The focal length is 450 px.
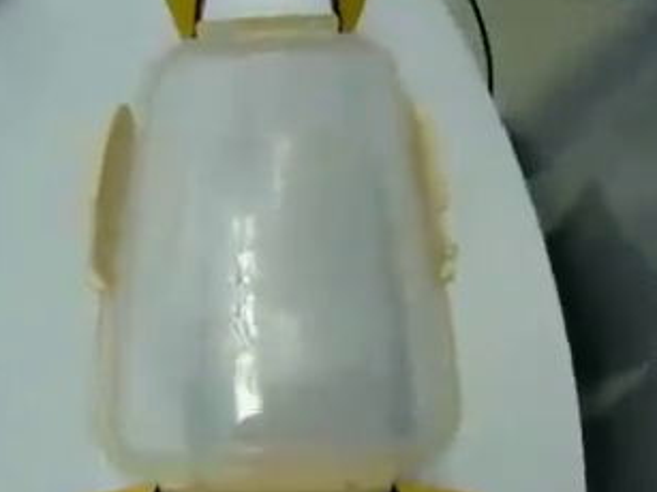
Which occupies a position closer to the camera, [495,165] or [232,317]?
[232,317]

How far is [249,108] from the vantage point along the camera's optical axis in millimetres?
222

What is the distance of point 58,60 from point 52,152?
12.0 centimetres

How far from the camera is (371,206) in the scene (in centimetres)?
20.9

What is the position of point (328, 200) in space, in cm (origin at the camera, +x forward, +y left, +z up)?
(20.8, 0.0, 2.1)

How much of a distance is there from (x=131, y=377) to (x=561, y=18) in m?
2.155

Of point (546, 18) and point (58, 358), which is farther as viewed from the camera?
point (546, 18)

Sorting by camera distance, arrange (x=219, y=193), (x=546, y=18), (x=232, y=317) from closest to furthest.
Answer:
1. (x=232, y=317)
2. (x=219, y=193)
3. (x=546, y=18)

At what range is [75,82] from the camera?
0.324m

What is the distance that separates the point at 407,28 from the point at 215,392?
0.322 m

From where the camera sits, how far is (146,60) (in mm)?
332

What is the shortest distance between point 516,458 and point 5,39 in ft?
1.920

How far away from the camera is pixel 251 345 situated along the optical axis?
181 millimetres

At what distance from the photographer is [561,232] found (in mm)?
282

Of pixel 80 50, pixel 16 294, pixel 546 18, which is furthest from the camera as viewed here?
pixel 546 18

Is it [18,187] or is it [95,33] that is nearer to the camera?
[18,187]

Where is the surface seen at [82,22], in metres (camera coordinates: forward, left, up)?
(0.366, 0.237, 0.230)

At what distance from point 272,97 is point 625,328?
0.799ft

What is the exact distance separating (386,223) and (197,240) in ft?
0.279

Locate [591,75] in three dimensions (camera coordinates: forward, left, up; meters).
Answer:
(0.248, -0.176, 0.113)

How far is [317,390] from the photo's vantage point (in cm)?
17.6

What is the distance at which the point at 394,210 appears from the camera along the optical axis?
0.209 metres

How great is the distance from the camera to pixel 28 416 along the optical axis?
0.206 meters
